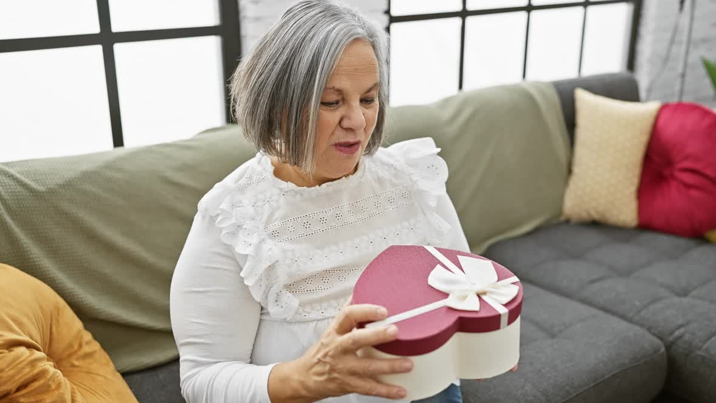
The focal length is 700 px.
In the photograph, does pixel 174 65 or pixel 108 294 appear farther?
pixel 174 65

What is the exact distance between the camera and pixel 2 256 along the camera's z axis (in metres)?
1.49

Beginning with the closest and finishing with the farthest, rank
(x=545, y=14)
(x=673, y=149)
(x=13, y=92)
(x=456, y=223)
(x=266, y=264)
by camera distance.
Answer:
(x=266, y=264) → (x=456, y=223) → (x=13, y=92) → (x=673, y=149) → (x=545, y=14)

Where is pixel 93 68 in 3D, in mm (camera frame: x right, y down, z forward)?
(-780, -392, 2069)

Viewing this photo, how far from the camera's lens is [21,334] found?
4.13ft

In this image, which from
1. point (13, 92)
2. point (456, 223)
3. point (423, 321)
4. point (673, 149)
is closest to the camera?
point (423, 321)

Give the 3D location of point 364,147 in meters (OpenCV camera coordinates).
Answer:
(0.01, -0.10, 1.29)

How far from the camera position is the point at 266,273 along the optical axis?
1.23 meters

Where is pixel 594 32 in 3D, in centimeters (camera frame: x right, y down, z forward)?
(117, -84, 345)

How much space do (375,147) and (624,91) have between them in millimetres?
1684

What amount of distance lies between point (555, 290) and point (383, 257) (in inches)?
43.5

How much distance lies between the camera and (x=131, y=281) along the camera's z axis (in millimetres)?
1652

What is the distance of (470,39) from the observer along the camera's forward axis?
301 centimetres

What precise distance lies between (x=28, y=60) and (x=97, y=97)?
8.5 inches

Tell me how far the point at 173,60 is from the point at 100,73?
0.83ft

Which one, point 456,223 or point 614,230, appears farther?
point 614,230

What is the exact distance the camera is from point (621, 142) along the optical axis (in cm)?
239

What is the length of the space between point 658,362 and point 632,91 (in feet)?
4.39

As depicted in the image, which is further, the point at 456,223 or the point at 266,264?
the point at 456,223

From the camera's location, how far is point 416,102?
2944 millimetres

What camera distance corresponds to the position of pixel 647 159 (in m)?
2.44

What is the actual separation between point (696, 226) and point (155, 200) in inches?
68.5

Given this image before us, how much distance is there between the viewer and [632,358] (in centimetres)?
172
